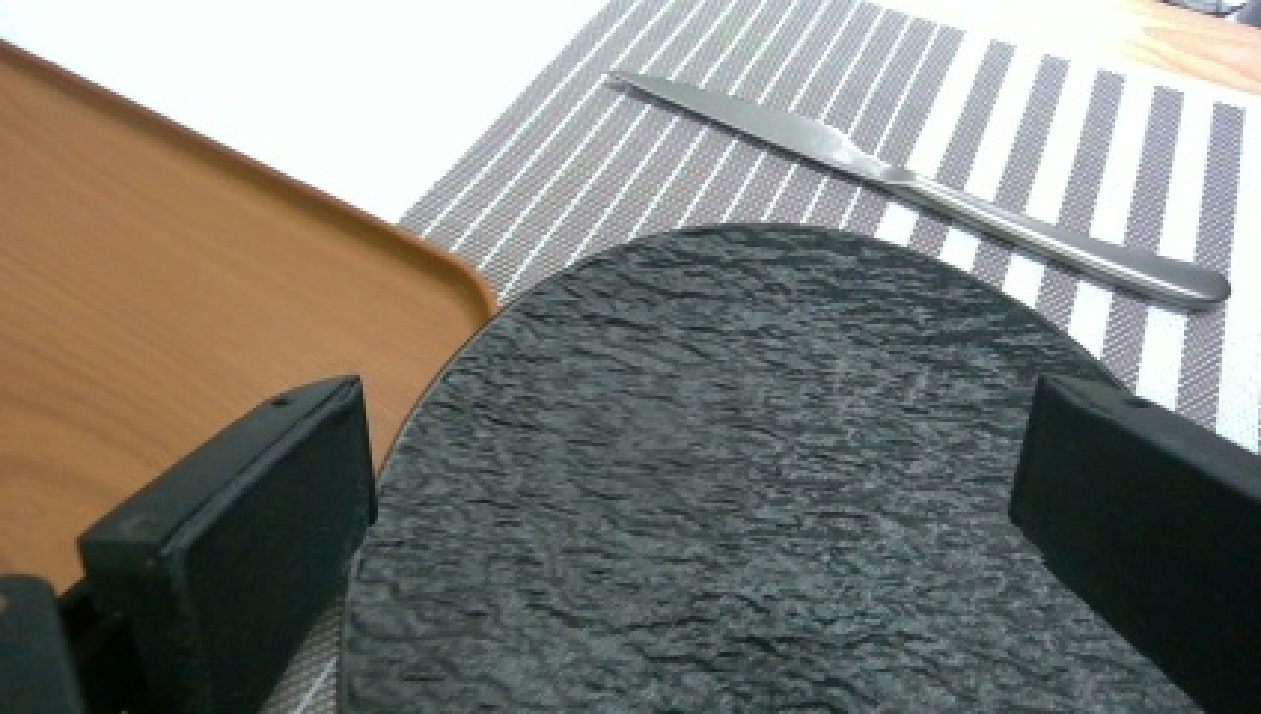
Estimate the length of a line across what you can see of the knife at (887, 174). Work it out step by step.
True size ≈ 23.1 cm
Edge pixels: (610, 71), (1223, 301)
Size in the image = √((1223 − 610)² + (301 − 71)²) = 655 px
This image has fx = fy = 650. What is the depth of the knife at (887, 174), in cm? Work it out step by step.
Distance = focal length × true size ÷ size in the image = 650 × 23.1 ÷ 655 = 22.9 cm
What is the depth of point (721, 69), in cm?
27.4
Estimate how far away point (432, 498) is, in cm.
15.9
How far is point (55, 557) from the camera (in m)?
0.168
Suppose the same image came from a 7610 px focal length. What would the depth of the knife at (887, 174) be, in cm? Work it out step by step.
Distance = focal length × true size ÷ size in the image = 7610 × 23.1 ÷ 655 = 268.4 cm
